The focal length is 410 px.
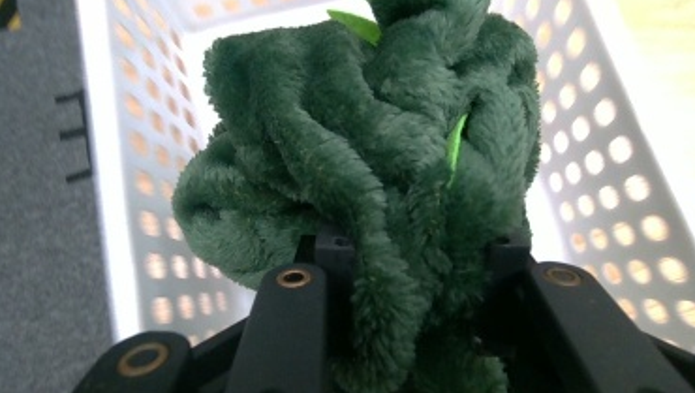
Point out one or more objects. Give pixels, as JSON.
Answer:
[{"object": "green plush toy", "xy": [367, 153]}]

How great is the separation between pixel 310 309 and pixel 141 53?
0.139 metres

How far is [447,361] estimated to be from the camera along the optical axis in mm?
78

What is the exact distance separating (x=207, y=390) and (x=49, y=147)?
974 millimetres

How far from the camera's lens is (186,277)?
5.90 inches

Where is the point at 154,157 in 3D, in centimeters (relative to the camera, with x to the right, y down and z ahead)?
(-7.0, -1.4, 14.9)

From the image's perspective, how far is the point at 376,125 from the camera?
0.072 metres

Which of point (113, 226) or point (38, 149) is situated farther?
point (38, 149)

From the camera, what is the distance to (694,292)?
12.2 centimetres

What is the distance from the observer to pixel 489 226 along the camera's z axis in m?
0.078

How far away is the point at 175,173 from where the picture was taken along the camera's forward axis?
0.162 metres

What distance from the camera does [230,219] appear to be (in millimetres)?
97

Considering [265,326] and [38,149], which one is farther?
[38,149]

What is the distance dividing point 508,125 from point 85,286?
899 mm

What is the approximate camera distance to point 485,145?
7.8 cm

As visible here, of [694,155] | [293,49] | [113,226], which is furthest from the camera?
[694,155]

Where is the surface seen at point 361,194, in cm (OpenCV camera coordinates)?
(0.3, 0.0, 7.7)
